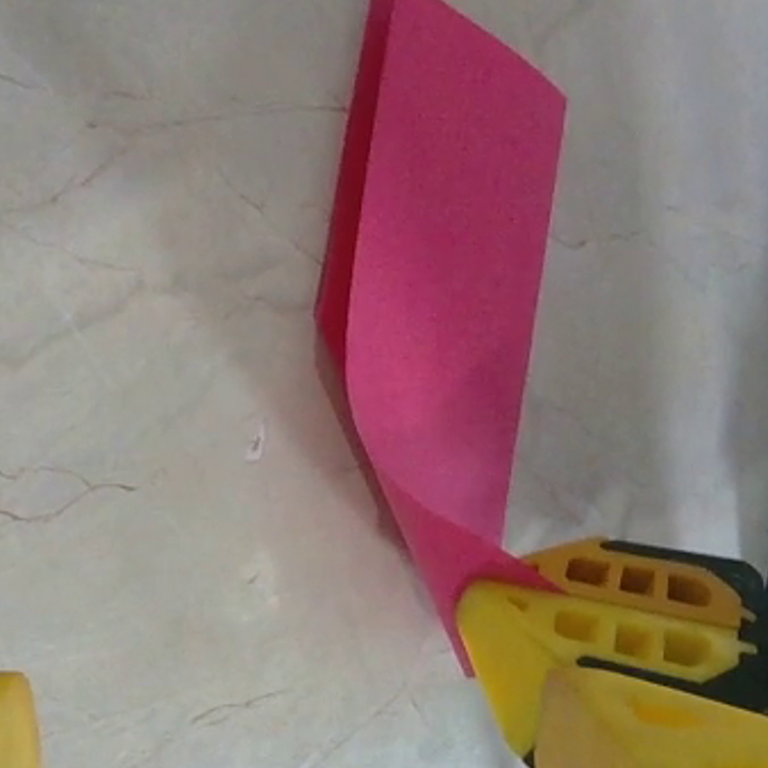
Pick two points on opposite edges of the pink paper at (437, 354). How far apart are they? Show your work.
Actual size ≈ 16.9 cm
Edges: (433, 598), (444, 2)
Apparent size = √((444 − 433)² + (598 − 2)²) = 596 px
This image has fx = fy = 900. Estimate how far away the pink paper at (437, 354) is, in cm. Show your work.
Depth = focal length × actual size ÷ apparent size = 900 × 16.9 ÷ 596 = 25.5 cm
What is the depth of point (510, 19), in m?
0.28
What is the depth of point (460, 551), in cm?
23.4
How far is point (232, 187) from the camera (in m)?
0.22
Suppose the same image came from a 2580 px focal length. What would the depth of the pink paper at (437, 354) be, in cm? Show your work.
Depth = focal length × actual size ÷ apparent size = 2580 × 16.9 ÷ 596 = 73.2 cm
